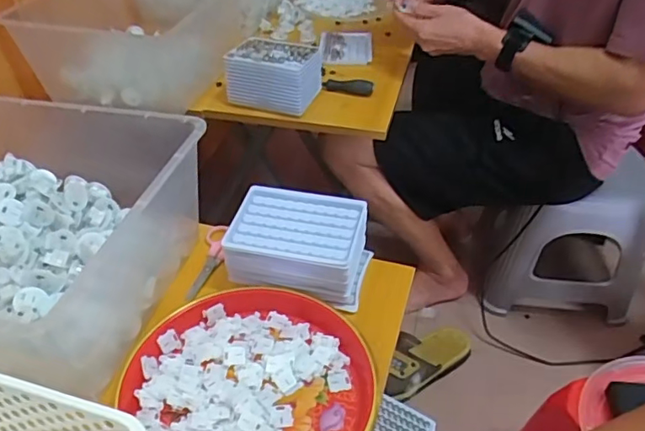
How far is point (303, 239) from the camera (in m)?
0.538
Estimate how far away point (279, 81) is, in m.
0.821
